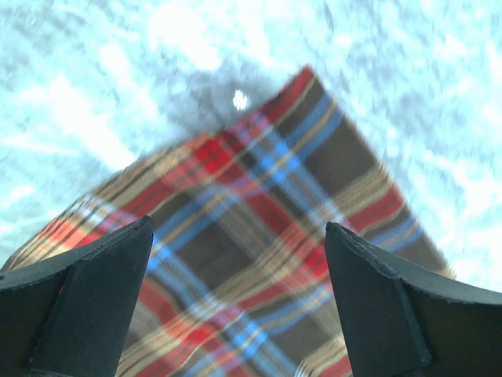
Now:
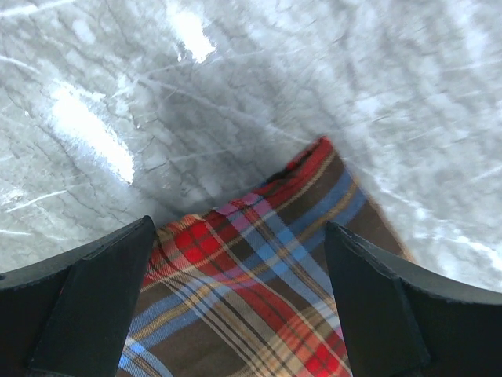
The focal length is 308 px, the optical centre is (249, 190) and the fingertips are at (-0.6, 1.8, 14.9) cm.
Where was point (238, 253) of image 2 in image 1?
[245, 164]
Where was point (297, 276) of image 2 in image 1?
[294, 184]
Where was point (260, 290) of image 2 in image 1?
[263, 197]
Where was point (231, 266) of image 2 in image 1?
[240, 176]
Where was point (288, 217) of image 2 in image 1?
[283, 130]
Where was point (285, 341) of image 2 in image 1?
[286, 242]
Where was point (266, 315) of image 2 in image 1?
[270, 220]
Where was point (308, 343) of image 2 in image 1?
[305, 246]
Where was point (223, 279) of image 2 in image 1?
[233, 187]
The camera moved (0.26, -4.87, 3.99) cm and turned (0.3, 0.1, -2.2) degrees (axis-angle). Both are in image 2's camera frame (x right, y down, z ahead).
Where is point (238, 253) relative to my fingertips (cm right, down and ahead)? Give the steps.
In image 1: (245, 164)
Lens distortion: small
With the camera's turn undone = (245, 164) rotated by (-0.3, -0.1, 2.2) degrees = (245, 165)
Shift in y = 165 − 253 = -88 px
Pixels from centre = 165 − 190 = -25 px
Depth = (focal length × move down − pixels from centre × move ahead) / shift = (308 × (-4.87) − (-25) × 3.99) / (-88) = (-1499.96 − (-99.75)) / (-88) = -1400.21 / (-88) = 15.9 cm
Right of the camera = (x − centre x) × depth / focal length = (238 − 249) × 15.9 / 308 = -0.6 cm
Down from the camera = (y − centre y) × depth / focal length = (253 − 190) × 15.9 / 308 = 3.3 cm
From the fingertips = (right, down, depth) − fingertips = (-0.6, 3.3, 15.9) − (-0.6, 1.8, 14.9) = (0.0, 1.5, 1.0) cm
Would the fingertips close on that exact spot? maybe
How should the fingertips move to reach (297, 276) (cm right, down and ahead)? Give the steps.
In image 1: (294, 184)
Lens distortion: small
With the camera's turn undone = (294, 184) rotated by (-0.3, -0.1, 2.2) degrees = (294, 187)
Shift in y = 187 − 276 = -89 px
Pixels from centre = 187 − 190 = -3 px
Depth = (focal length × move down − pixels from centre × move ahead) / shift = (308 × (-4.87) − (-3) × 3.99) / (-89) = (-1499.96 − (-11.97)) / (-89) = -1487.99 / (-89) = 16.7 cm
Right of the camera = (x − centre x) × depth / focal length = (297 − 249) × 16.7 / 308 = 2.6 cm
Down from the camera = (y − centre y) × depth / focal length = (276 − 190) × 16.7 / 308 = 4.7 cm
From the fingertips = (right, down, depth) − fingertips = (2.6, 4.7, 16.7) − (-0.6, 1.8, 14.9) = (3.2, 2.9, 1.8) cm
Would the fingertips close on that exact spot? no
